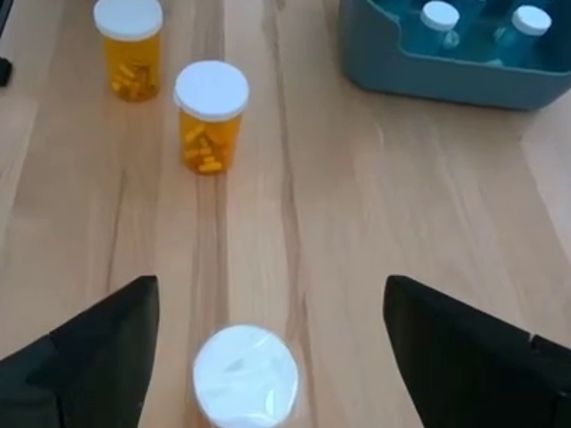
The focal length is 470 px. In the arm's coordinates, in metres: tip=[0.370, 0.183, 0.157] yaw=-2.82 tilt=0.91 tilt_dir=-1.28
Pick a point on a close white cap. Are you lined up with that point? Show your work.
Close white cap: pixel (247, 379)
Going straight down, the gripper lands at: (239, 383)
Gap right in the image: about 0.003 m
Gap up in the image: about 0.002 m
Image right, in the arm's axes = (cos(yaw), sin(yaw)) = (cos(-2.82), sin(-2.82)) = (-0.949, -0.316)
Image up, in the arm's axes = (-sin(yaw), cos(yaw)) = (0.316, -0.949)
Move = gap right * image right + gap up * image up = 0.003 * (-0.949, -0.316) + 0.002 * (0.316, -0.949) = (-0.002, -0.003) m
Target = tip + move = (0.370, 0.183) + (-0.002, -0.003) = (0.368, 0.180) m
Length of the move = sqrt((-0.002)^2 + (-0.003)^2) = 0.004 m
Lined up (within 0.02 m)? 0.004 < 0.02, so yes
